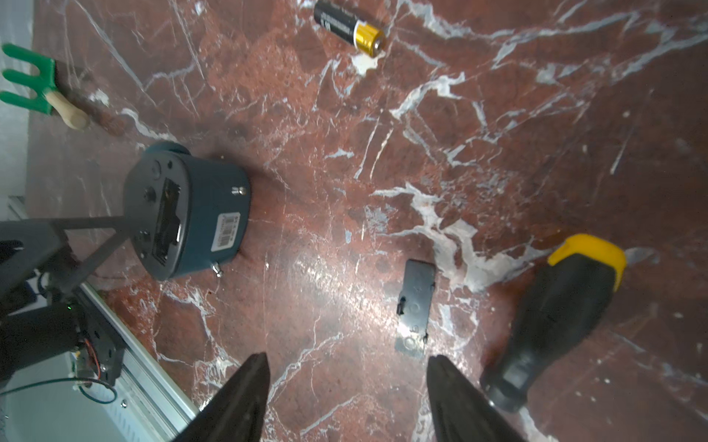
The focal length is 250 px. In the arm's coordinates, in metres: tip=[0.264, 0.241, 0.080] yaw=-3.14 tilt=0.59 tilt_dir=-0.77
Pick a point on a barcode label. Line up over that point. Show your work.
Barcode label: at (227, 223)
Where the gripper would land: (395, 300)
Offset right in the picture ≈ -0.126 m
Offset up in the picture ≈ 0.042 m
Picture right, in the arm's axes = (cos(yaw), sin(yaw)) = (cos(-3.14), sin(-3.14)) = (-1.000, -0.002)
Picture up, in the arm's axes = (-sin(yaw), cos(yaw)) = (0.002, -1.000)
Move = offset right × picture right + offset up × picture up = -0.126 × (-1.000, -0.002) + 0.042 × (0.002, -1.000) = (0.126, -0.042) m
New position = tip + move = (0.264, 0.241) + (0.126, -0.042) = (0.390, 0.199) m
Distance to move = √(0.126² + (-0.042)²) = 0.133 m
Lined up before moving (within 0.02 m)? 0.133 ≥ 0.02, so no
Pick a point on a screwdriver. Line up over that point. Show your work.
Screwdriver: at (566, 298)
Where the gripper would land: (395, 300)
Offset right in the picture ≈ 0.079 m
Offset up in the picture ≈ 0.020 m
Picture right, in the arm's axes = (cos(yaw), sin(yaw)) = (cos(-3.14), sin(-3.14)) = (-1.000, -0.002)
Picture up, in the arm's axes = (-sin(yaw), cos(yaw)) = (0.002, -1.000)
Move = offset right × picture right + offset up × picture up = 0.079 × (-1.000, -0.002) + 0.020 × (0.002, -1.000) = (-0.079, -0.020) m
New position = tip + move = (0.264, 0.241) + (-0.079, -0.020) = (0.185, 0.221) m
Distance to move = √((-0.079)² + (-0.020)²) = 0.081 m
Lined up before moving (within 0.02 m)? 0.081 ≥ 0.02, so no
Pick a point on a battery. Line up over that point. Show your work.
Battery: at (335, 19)
Where the gripper would land: (395, 300)
Offset right in the picture ≈ -0.037 m
Offset up in the picture ≈ 0.162 m
Picture right, in the arm's axes = (cos(yaw), sin(yaw)) = (cos(-3.14), sin(-3.14)) = (-1.000, -0.002)
Picture up, in the arm's axes = (-sin(yaw), cos(yaw)) = (0.002, -1.000)
Move = offset right × picture right + offset up × picture up = -0.037 × (-1.000, -0.002) + 0.162 × (0.002, -1.000) = (0.037, -0.162) m
New position = tip + move = (0.264, 0.241) + (0.037, -0.162) = (0.301, 0.079) m
Distance to move = √(0.037² + (-0.162)²) = 0.166 m
Lined up before moving (within 0.02 m)? 0.166 ≥ 0.02, so no
